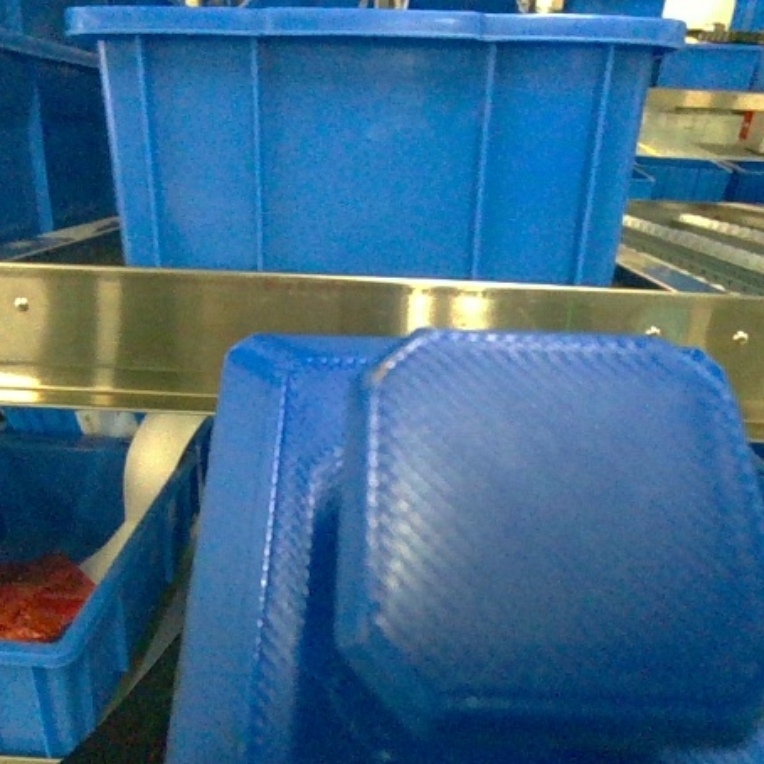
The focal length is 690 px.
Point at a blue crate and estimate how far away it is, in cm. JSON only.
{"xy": [327, 172], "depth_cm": 41.0}
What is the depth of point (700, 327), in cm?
43.6
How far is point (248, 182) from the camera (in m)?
0.412
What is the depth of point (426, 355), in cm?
7.0
